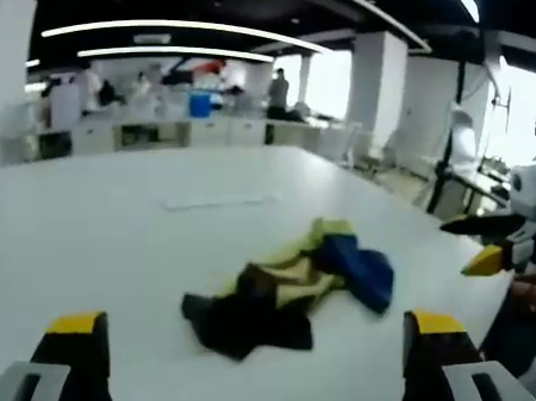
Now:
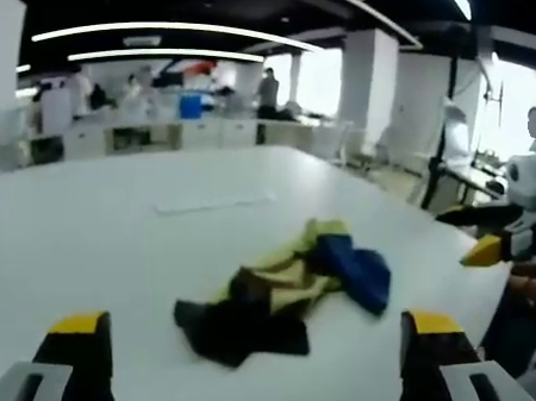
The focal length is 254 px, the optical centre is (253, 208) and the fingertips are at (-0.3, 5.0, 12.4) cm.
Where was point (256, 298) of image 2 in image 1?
[263, 293]
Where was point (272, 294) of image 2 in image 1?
[278, 290]
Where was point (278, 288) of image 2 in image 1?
[284, 284]
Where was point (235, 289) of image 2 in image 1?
[242, 284]
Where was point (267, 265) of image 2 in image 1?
[274, 262]
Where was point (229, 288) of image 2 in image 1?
[236, 283]
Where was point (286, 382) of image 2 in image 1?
[290, 376]
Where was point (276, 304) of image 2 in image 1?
[282, 299]
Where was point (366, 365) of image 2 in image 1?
[368, 363]
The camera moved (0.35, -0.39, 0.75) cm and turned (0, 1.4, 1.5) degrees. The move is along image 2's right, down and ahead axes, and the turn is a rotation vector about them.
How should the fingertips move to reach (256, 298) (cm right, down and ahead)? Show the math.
In image 1: (263, 293)
Lens distortion: small
Corrected for the turn = (263, 293) rotated by (0, -1.4, -1.5) degrees = (259, 293)
Shift in y = 293 - 298 = -5 px, too small to triangulate
Estimated depth ≈ 27.1 cm
Right of the camera ≈ 0.3 cm
Down from the camera ≈ 10.1 cm
Offset = (right, down, depth) - fingertips = (0.3, 10.1, 27.1) - (-0.3, 5.0, 12.4) = (0.6, 5.1, 14.7) cm
Between the fingers? no
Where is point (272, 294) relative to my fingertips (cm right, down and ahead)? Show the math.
In image 1: (278, 290)
Lens distortion: small
Corrected for the turn = (278, 290) rotated by (0, -1.4, -1.5) degrees = (274, 289)
Shift in y = 289 - 294 = -5 px, too small to triangulate
Estimated depth ≈ 28.4 cm
Right of the camera ≈ 2.2 cm
Down from the camera ≈ 10.1 cm
Offset = (right, down, depth) - fingertips = (2.2, 10.1, 28.4) - (-0.3, 5.0, 12.4) = (2.5, 5.1, 16.0) cm
Between the fingers? no
